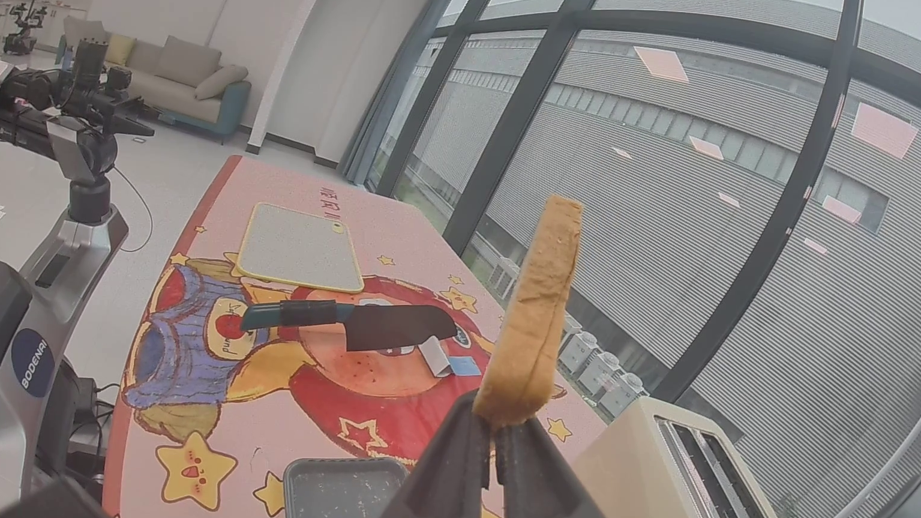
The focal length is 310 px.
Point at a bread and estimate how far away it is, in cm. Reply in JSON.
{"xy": [535, 319], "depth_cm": 7.7}
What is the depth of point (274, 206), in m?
0.563
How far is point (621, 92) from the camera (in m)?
1.372
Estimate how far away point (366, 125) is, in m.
3.241
